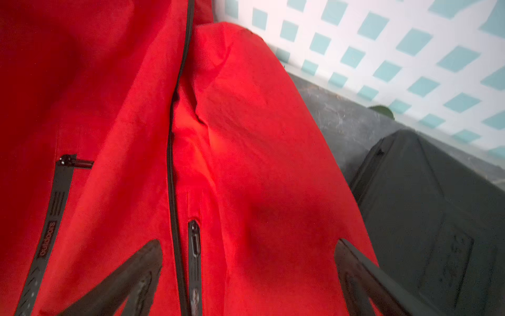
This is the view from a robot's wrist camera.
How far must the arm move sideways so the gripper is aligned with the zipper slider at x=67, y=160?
Maybe 20.8 centimeters left.
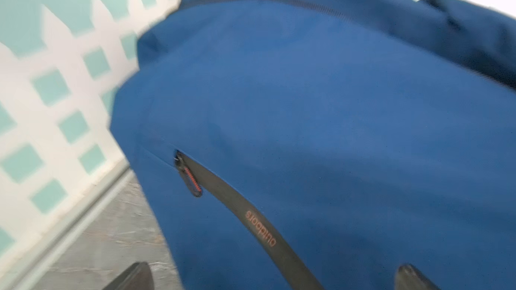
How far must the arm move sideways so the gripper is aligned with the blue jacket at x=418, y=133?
Maybe 8.1 centimeters right.
